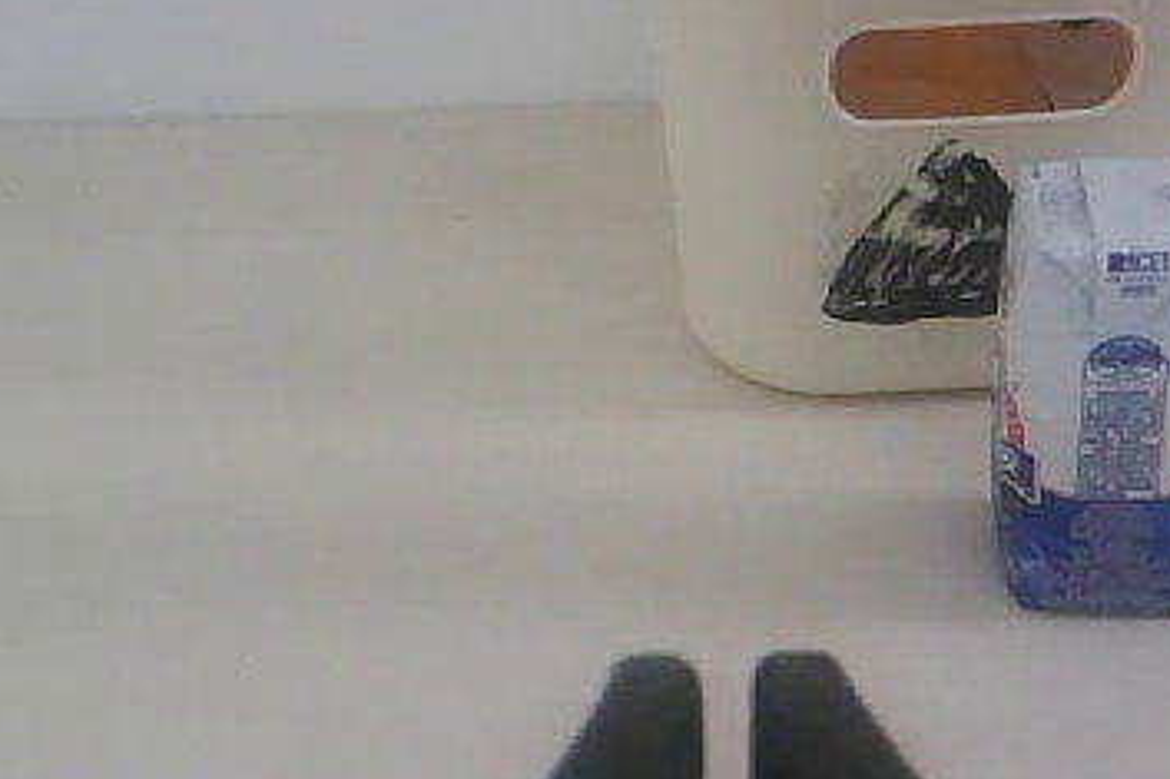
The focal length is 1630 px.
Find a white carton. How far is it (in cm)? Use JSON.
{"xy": [1118, 250], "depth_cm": 34.6}
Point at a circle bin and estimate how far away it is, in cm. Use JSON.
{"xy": [840, 220], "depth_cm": 44.5}
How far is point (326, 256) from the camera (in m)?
0.58
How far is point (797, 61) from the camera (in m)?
0.42
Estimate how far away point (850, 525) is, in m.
0.44
